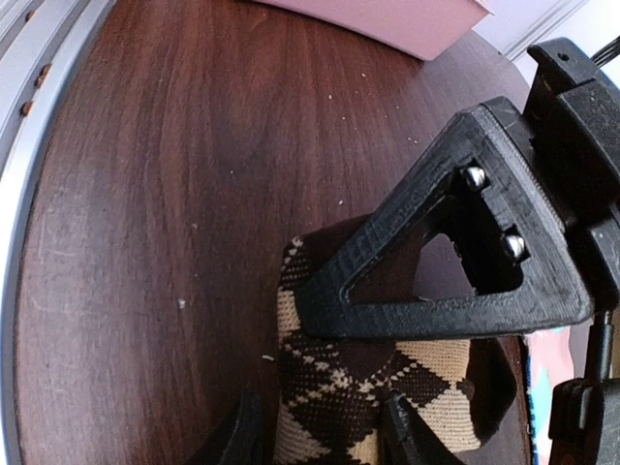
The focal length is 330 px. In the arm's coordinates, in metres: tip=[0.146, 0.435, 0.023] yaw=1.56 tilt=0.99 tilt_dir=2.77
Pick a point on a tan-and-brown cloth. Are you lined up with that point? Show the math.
Tan-and-brown cloth: pixel (336, 383)
Where the gripper would land, going straight down: (320, 406)
Gap right in the picture ≈ -0.003 m
Gap up in the picture ≈ 0.007 m
Picture right, in the arm's axes = (cos(yaw), sin(yaw)) = (cos(1.56), sin(1.56)) = (0.011, 1.000)
Picture up, in the arm's axes = (-sin(yaw), cos(yaw)) = (-1.000, 0.011)
Move = gap right × picture right + gap up × picture up = -0.003 × (0.011, 1.000) + 0.007 × (-1.000, 0.011) = (-0.007, -0.003) m
Goal = tip + move = (0.146, 0.435) + (-0.007, -0.003) = (0.139, 0.432) m
Length of the move = √((-0.007)² + (-0.003)²) = 0.008 m
Lined up (within 0.02 m)? 0.008 < 0.02, so yes
